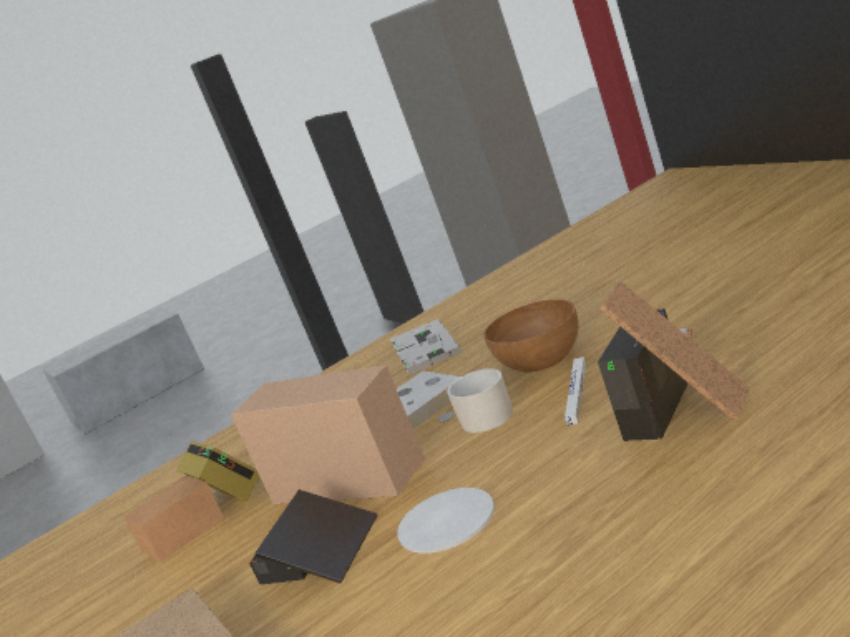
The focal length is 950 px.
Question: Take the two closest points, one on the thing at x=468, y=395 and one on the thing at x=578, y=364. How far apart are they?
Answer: 6.9 cm

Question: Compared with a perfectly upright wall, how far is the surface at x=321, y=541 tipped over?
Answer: 61 degrees

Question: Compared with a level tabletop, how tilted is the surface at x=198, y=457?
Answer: 34 degrees

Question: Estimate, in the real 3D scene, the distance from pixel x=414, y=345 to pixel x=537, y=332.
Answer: 21.0 cm

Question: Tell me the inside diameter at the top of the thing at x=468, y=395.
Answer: 6.0 cm

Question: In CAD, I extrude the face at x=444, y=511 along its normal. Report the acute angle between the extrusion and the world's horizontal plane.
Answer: 90 degrees

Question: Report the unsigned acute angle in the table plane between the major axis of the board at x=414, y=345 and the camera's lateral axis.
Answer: 78 degrees

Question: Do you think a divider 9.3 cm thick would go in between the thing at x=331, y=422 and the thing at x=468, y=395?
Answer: no

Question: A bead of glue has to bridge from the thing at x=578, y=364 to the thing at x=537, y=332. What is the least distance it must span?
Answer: 1.7 cm

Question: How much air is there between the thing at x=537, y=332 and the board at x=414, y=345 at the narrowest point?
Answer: 9.4 cm

